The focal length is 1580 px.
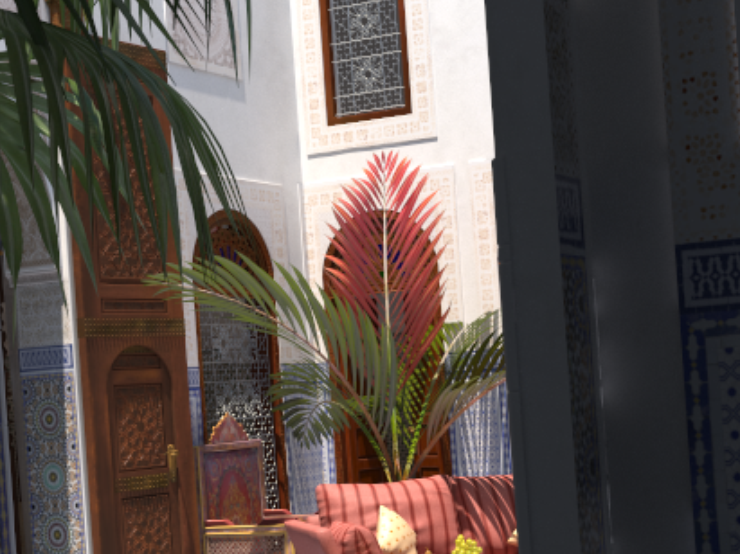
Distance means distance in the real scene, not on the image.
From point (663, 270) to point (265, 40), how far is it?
5.81 meters

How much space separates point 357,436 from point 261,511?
2.81 feet

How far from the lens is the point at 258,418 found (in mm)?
7620

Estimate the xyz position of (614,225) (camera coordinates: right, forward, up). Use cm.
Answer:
(34, 220, 7)

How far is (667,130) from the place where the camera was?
84.6 inches

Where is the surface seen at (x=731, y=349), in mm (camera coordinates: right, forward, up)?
(488, 2090, -97)

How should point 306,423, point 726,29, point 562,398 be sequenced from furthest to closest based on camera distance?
1. point 306,423
2. point 726,29
3. point 562,398

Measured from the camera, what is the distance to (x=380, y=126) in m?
7.73

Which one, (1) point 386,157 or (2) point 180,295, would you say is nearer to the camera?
(2) point 180,295

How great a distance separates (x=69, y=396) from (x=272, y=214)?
1695 millimetres

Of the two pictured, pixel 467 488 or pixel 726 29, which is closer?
pixel 726 29

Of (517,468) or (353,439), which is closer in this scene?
(517,468)

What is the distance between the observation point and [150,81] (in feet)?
10.7

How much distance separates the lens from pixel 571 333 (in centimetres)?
214

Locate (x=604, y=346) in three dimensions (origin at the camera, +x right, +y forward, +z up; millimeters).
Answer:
(329, 2198, -97)

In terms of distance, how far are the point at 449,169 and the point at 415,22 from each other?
0.73 meters

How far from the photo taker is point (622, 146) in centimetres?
219

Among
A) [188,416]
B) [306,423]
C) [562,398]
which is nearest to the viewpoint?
[562,398]

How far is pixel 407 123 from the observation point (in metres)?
7.65

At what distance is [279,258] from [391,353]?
4.66 ft

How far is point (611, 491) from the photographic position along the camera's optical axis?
219 cm

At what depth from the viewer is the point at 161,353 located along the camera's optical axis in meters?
6.66

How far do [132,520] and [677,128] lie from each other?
4.67 m
